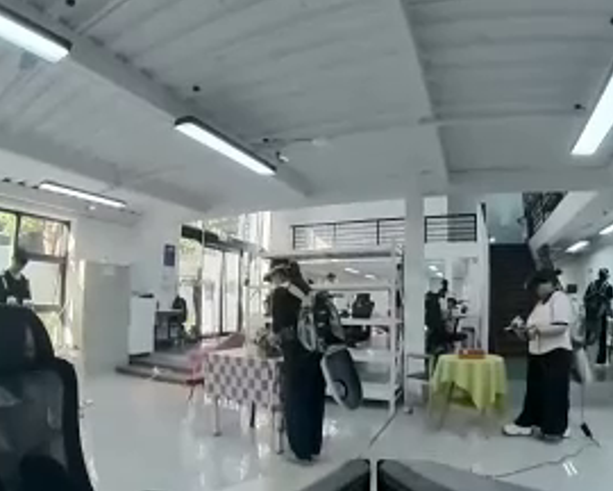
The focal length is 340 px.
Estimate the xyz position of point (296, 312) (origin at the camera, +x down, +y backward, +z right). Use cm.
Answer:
(46.4, -236.9, -7.9)

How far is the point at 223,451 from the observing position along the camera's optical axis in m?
2.489

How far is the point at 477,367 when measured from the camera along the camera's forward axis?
2.438 metres

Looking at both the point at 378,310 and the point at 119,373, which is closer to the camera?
the point at 378,310

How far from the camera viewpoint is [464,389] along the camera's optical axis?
2499mm

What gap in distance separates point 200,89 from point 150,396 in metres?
3.517

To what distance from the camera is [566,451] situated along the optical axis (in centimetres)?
185.2

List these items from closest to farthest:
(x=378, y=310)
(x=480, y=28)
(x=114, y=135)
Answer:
(x=480, y=28)
(x=114, y=135)
(x=378, y=310)

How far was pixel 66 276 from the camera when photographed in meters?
4.895

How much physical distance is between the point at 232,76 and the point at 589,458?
3.954 meters

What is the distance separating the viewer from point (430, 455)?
7.183ft

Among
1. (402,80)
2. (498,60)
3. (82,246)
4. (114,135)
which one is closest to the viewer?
(498,60)

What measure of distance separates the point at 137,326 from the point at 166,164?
2.565 meters

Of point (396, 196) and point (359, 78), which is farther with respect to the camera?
point (396, 196)

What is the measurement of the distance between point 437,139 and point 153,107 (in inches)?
92.54

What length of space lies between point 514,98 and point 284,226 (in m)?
3.564

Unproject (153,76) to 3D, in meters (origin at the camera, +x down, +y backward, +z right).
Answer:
(-1.298, -2.517, -1.197)

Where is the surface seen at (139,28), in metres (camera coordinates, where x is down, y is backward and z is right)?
(-1.387, -2.008, -1.100)

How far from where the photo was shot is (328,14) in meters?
1.897

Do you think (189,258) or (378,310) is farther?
(189,258)

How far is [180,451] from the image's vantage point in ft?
8.164

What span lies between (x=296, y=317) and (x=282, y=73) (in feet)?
5.864

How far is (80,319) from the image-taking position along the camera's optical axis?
474.1cm
